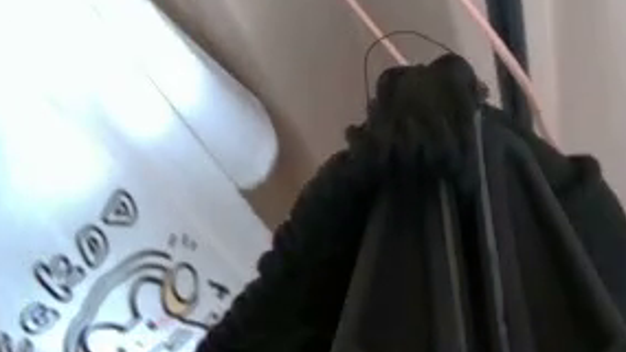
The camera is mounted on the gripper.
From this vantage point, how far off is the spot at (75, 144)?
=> 61.4 centimetres
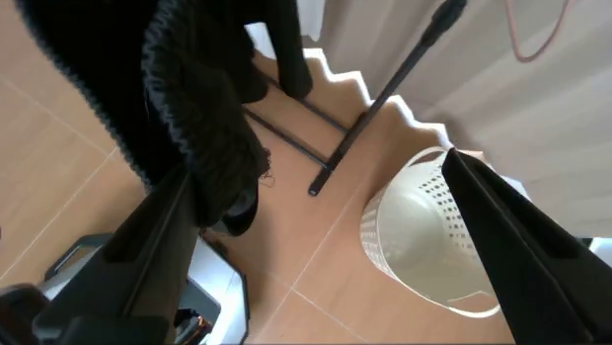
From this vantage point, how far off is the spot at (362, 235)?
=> 114.8 centimetres
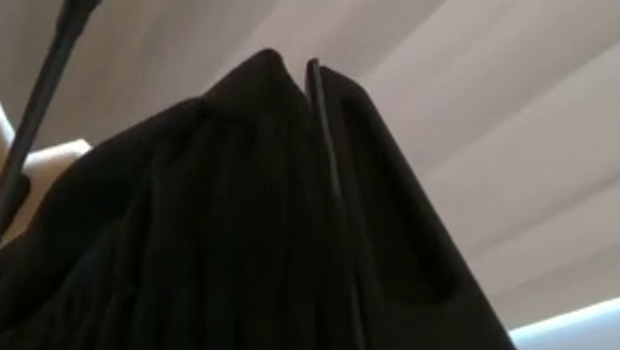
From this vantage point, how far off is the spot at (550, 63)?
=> 88.1 centimetres
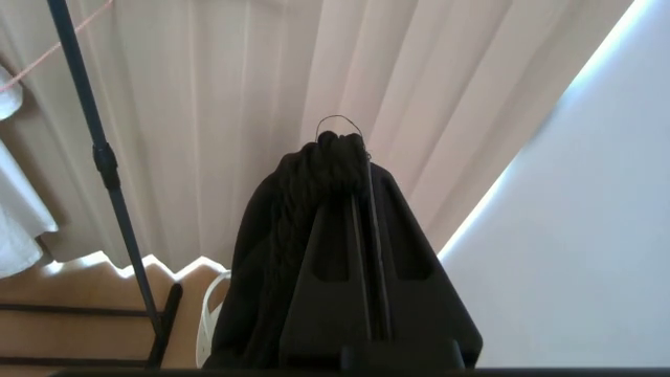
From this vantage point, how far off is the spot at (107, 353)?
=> 108.4 centimetres
